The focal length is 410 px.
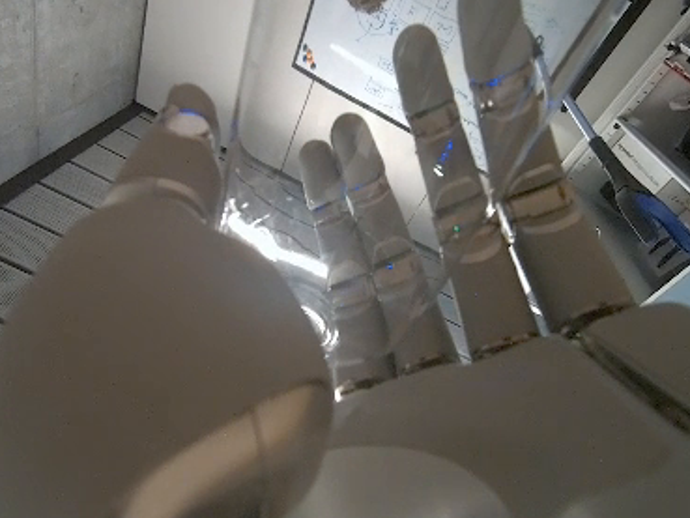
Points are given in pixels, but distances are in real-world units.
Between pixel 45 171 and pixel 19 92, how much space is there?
0.347m

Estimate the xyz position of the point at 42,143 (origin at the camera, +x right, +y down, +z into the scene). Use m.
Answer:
(-1.321, -0.463, 1.725)

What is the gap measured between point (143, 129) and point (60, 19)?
0.727m

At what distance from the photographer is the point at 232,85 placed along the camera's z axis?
7.367 ft

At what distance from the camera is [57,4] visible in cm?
149.2

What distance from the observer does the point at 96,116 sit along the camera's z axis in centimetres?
205.7

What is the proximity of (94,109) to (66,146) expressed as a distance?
9.70 inches

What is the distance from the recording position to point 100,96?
6.602 ft

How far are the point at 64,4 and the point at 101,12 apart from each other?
0.828ft

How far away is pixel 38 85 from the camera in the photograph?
156.5 centimetres

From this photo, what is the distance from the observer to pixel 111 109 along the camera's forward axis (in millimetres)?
2160

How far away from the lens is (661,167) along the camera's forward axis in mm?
1627

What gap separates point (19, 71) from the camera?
144.4cm

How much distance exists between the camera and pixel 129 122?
7.334 ft

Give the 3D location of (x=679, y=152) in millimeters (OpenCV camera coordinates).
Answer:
(1409, -414, 1847)

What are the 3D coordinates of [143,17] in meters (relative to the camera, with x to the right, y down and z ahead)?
(-1.056, -1.155, 2.100)
